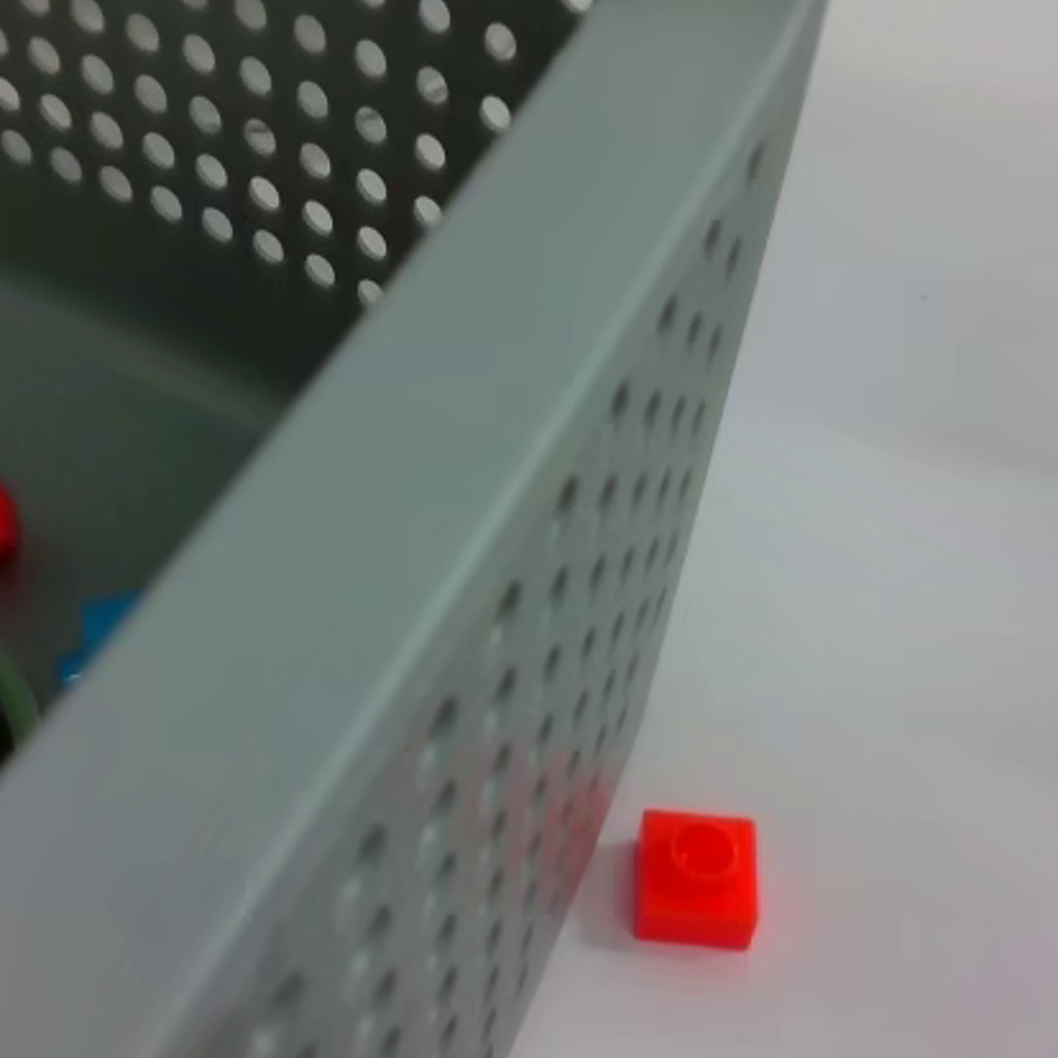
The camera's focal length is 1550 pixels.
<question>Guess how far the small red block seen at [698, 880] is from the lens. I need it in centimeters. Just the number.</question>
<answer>21.3</answer>
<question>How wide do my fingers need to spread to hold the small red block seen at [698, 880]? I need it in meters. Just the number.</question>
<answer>0.017</answer>
